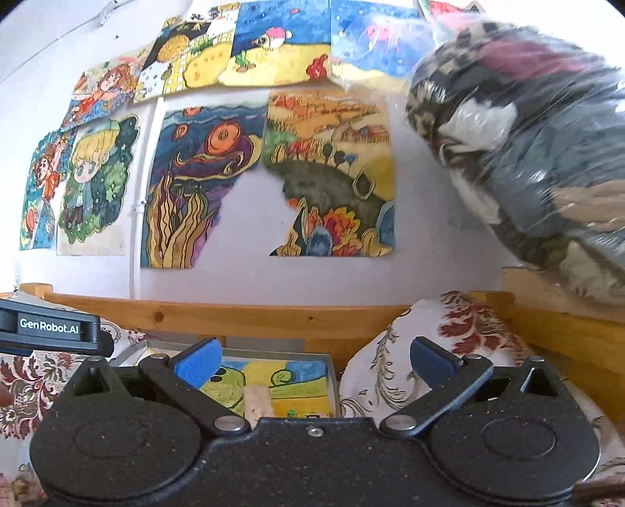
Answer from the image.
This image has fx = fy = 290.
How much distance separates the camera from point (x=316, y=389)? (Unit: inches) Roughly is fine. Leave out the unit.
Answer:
16
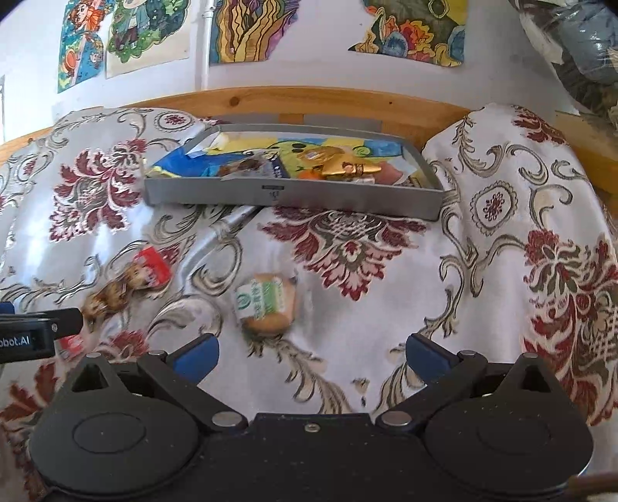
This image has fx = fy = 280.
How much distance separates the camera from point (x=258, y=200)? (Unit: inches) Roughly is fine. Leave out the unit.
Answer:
12
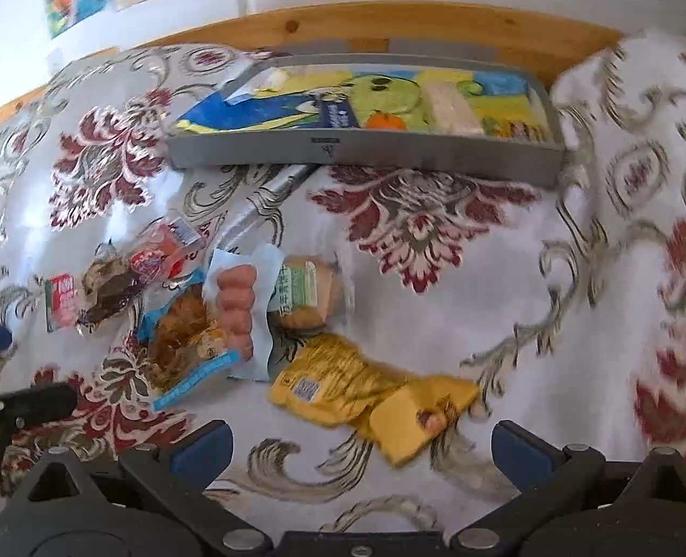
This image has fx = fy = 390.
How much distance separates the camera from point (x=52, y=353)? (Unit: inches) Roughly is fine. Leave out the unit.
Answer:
10
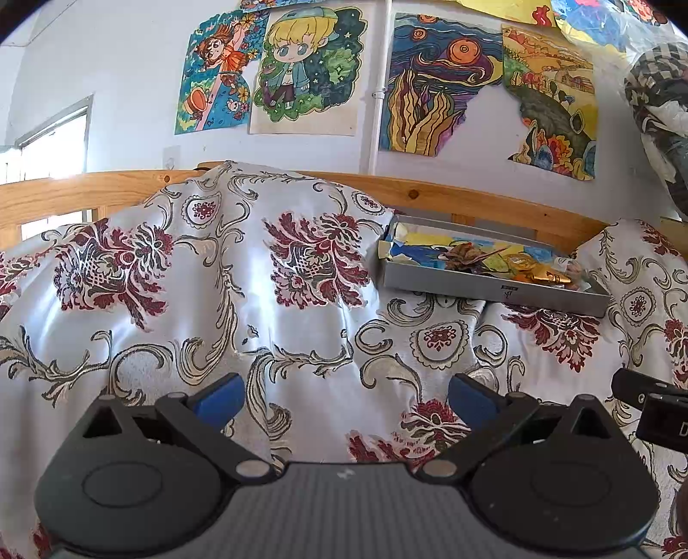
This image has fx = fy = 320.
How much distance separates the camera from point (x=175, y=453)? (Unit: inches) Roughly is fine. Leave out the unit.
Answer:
2
